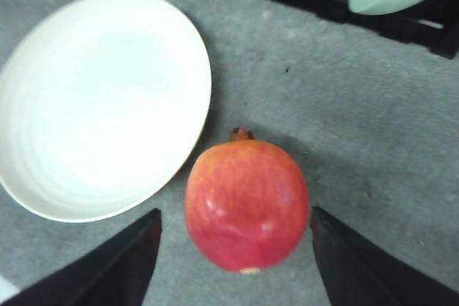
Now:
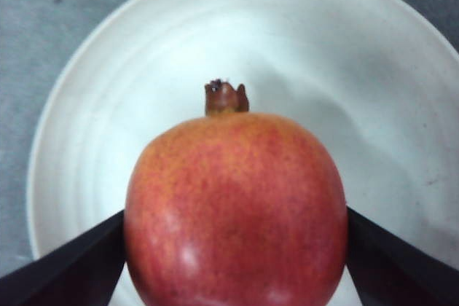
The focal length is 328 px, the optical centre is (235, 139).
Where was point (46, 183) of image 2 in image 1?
[1, 142]
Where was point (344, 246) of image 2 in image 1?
on the gripper
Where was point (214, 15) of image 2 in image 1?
[73, 33]
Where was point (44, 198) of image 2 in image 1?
[0, 149]
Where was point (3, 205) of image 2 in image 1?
out of view
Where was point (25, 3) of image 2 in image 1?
out of view
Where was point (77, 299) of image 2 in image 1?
on the gripper
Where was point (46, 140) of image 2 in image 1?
out of view
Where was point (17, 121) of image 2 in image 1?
out of view
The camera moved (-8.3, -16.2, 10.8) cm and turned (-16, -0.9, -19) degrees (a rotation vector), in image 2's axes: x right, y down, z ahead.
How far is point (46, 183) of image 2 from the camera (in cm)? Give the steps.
In image 1: (1, 142)
Lens distortion: small
With the camera's turn undone = (1, 142) rotated by (16, 0.9, 19) degrees = (20, -32)
Parallax in y = -32 - 183 = -215 px
Pixels from centre = -32 - 139 = -171 px
Depth = (focal length * move down - pixels from centre * move ahead) / parallax = (328 * (-16.2) - (-171) * 10.8) / (-215) = (-5313.6 - (-1846.8)) / (-215) = -3466.8 / (-215) = 16.1 cm
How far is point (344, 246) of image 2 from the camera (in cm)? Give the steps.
In image 1: it moves with the camera, so can't triangulate
Depth ≈ 9.8 cm
